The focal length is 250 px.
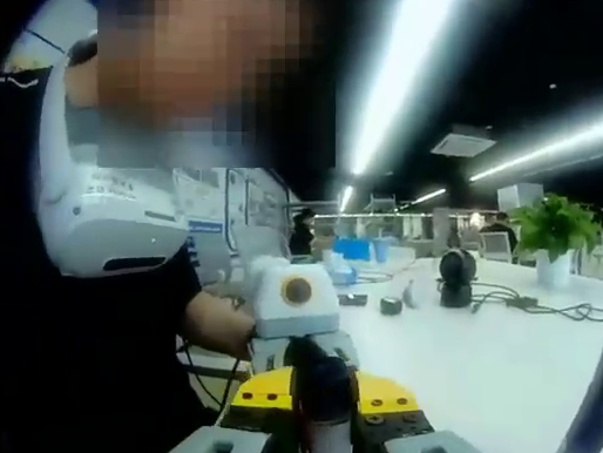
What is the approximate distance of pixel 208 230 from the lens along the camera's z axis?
2246 millimetres

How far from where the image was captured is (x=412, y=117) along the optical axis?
291.2cm

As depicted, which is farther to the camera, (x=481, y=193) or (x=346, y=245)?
(x=481, y=193)

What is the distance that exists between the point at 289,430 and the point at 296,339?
0.483 feet

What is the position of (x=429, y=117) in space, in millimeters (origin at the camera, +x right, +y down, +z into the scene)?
(1662, -1525, 2809)

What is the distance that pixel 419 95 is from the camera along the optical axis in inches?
94.51

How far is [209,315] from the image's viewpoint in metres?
0.355

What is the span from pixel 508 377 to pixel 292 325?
0.880 ft

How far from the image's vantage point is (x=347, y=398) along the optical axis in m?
0.085

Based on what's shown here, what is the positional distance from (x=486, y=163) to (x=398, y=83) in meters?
2.706

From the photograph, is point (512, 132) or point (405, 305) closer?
point (405, 305)

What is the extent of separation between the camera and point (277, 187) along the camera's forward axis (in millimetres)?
4868

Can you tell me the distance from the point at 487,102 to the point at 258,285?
328.7cm

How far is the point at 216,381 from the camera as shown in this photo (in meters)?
0.406

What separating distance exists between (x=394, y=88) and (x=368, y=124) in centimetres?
93.2

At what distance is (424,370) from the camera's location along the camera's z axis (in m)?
0.250

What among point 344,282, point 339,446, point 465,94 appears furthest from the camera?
point 465,94

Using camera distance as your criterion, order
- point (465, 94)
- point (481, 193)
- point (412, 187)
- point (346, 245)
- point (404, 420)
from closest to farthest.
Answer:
1. point (404, 420)
2. point (346, 245)
3. point (465, 94)
4. point (481, 193)
5. point (412, 187)

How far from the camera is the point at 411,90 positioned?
2.350 m

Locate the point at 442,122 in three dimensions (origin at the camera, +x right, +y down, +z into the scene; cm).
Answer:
(188.9, -151.2, 283.9)

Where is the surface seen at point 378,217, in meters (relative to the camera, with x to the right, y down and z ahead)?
(1.651, -0.206, 5.199)

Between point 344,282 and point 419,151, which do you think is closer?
point 344,282

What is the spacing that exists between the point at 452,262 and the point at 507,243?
2867 mm
